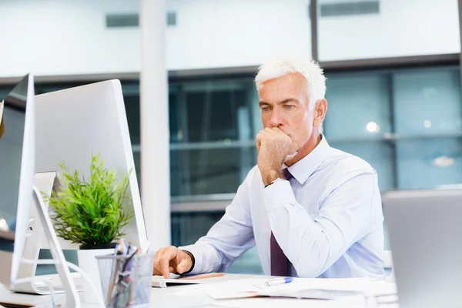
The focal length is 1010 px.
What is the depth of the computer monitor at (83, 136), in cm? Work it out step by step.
Edge pixels: (109, 79), (138, 246)
True span across the line of sight ≈ 33.6 cm
Span in pixels = √((138 − 109)² + (246 − 79)²) = 169 px
Distance from the camera = focal length × true span / span in pixels = 1010 × 33.6 / 169 = 200.8 cm
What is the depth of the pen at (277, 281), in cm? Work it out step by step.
Edge pixels: (265, 283), (293, 279)
True span across the line of sight ≈ 5.7 cm
Span in pixels = √((293 − 265)² + (283 − 279)²) = 28 px
Distance from the camera = focal length × true span / span in pixels = 1010 × 5.7 / 28 = 205.6 cm
